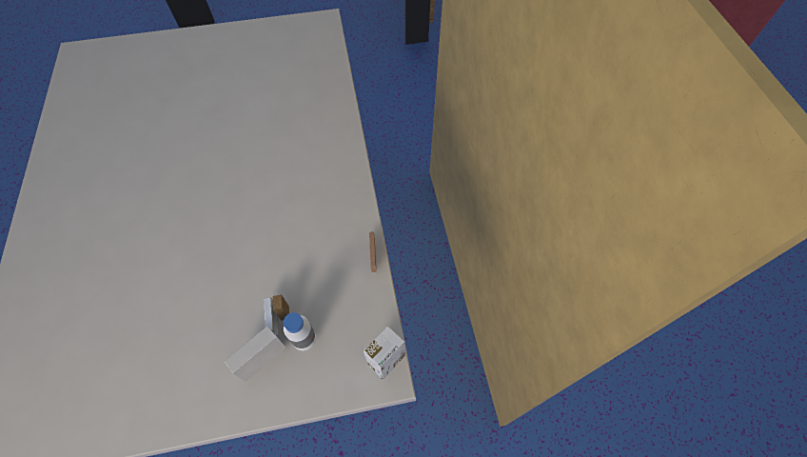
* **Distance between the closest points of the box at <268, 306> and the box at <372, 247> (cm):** 18.6
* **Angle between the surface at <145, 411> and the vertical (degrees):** 90
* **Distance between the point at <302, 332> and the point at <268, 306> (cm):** 10.1
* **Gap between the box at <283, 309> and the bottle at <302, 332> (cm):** 2.6
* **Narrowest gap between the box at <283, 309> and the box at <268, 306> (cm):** 0.7
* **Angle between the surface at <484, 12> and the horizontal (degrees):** 90
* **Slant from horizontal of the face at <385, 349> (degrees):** 0
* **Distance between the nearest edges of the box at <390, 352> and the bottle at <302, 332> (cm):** 10.2
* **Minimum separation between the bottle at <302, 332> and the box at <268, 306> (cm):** 2.6
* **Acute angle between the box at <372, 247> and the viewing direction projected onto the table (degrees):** 4
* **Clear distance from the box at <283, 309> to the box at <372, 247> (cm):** 16.5
